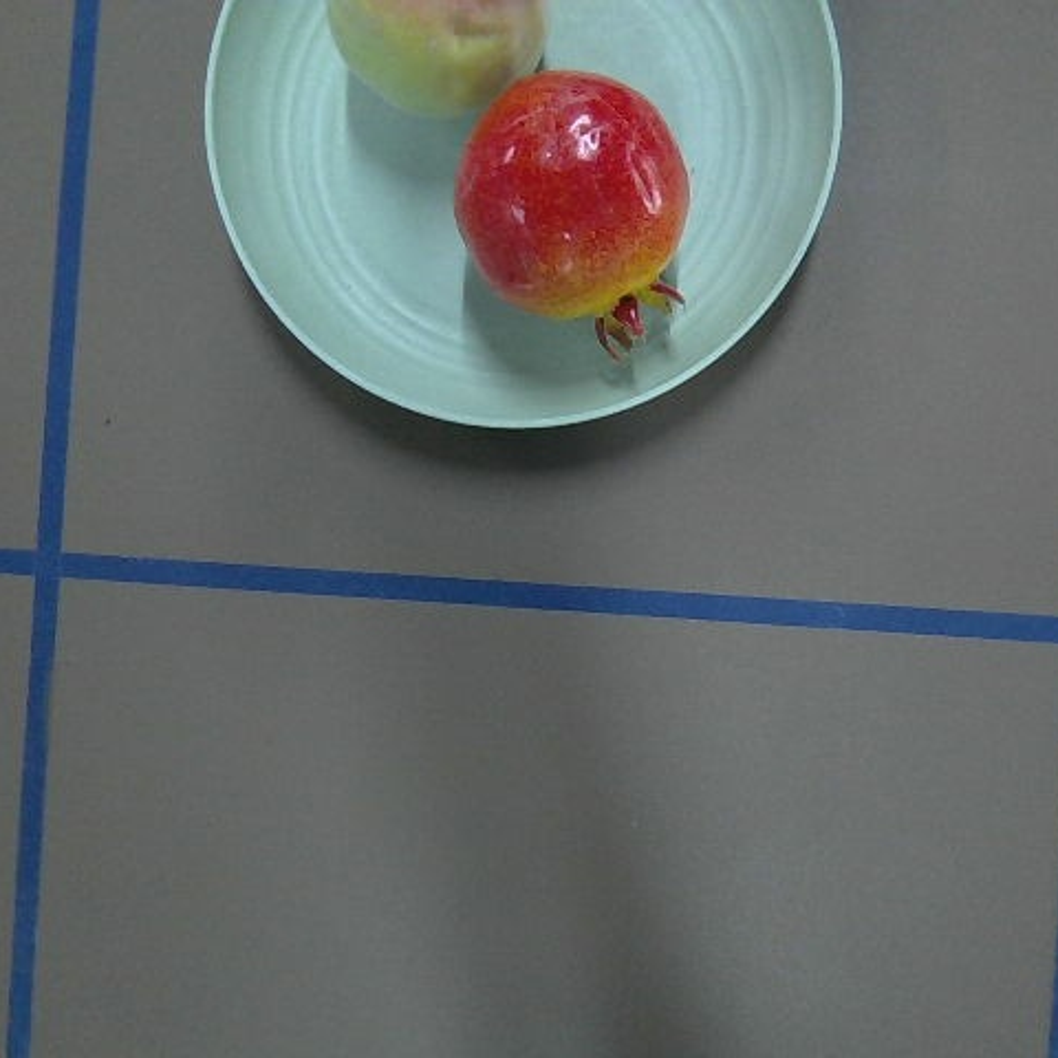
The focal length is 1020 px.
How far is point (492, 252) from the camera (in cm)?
33.2
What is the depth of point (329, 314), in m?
0.375
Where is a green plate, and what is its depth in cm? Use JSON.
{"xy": [333, 186], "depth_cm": 38.5}
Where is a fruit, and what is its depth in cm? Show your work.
Pixel: (574, 177)
Opposite edges: (528, 309), (642, 95)
Span in the image = √((642 - 528)² + (309 - 95)²) = 242 px
Real span ≈ 7.9 cm
Distance from the camera = focal length · real span / span in the image = 1020 · 7.9 / 242 = 33.3 cm
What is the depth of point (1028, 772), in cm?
38.4
